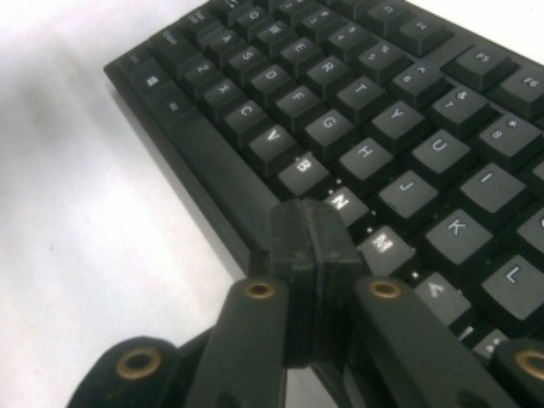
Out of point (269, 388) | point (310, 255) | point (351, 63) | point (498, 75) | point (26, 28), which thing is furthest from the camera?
point (26, 28)

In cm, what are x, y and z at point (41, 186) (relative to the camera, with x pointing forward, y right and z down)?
(17.6, -11.1, -0.9)

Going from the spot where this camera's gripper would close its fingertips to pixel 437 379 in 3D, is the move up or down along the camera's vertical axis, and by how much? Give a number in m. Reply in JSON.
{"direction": "down", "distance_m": 0.016}

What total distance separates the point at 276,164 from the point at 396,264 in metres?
0.054

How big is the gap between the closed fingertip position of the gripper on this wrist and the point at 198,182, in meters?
0.048

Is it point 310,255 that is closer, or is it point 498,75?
point 310,255

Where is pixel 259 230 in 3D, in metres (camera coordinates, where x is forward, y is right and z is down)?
(0.118, -0.004, 0.008)

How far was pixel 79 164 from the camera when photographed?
17.9cm

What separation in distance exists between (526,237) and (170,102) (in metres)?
0.140

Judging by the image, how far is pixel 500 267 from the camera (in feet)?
0.320

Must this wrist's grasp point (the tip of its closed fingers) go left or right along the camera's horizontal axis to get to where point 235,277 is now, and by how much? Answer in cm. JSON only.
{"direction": "left", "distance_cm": 2.1}

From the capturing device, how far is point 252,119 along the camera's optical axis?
0.144 m

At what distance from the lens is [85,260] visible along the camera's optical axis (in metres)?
0.149

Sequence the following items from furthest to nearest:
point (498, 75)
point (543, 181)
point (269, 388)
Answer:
point (498, 75) → point (543, 181) → point (269, 388)

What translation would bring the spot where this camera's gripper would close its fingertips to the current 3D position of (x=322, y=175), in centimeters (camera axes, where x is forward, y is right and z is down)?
(1.2, 0.9, -1.6)

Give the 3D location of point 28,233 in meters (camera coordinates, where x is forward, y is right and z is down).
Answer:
(0.162, -0.109, 0.013)

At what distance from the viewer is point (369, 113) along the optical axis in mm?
135

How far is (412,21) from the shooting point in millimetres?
152

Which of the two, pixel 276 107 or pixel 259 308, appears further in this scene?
pixel 276 107

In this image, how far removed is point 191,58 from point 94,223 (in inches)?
3.46

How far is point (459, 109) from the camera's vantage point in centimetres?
12.5

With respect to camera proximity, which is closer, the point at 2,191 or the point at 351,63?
the point at 351,63

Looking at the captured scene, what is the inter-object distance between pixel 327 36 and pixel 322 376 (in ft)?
0.455

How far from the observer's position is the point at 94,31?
24.0 centimetres

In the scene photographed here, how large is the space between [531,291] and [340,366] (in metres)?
0.054

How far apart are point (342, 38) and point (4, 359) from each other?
18.2cm

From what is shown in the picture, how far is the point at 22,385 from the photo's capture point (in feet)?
0.418
